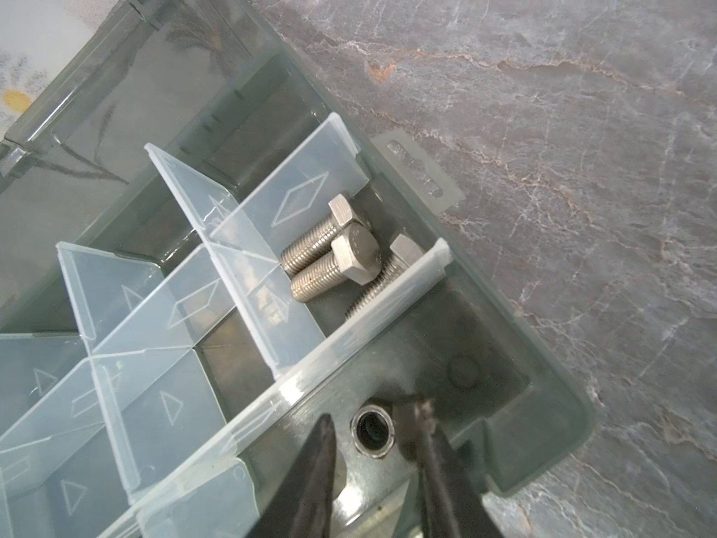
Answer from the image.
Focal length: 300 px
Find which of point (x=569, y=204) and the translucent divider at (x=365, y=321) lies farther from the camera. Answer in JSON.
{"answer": "point (x=569, y=204)"}
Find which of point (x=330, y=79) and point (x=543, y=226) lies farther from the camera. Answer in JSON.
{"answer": "point (x=330, y=79)"}
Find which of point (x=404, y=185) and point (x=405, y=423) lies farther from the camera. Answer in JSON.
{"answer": "point (x=405, y=423)"}
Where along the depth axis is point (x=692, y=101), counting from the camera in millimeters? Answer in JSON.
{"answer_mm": 126}
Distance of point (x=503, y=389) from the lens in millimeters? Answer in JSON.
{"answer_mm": 133}
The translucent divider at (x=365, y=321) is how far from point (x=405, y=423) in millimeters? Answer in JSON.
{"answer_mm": 63}
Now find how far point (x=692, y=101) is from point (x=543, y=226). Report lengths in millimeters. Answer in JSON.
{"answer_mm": 82}
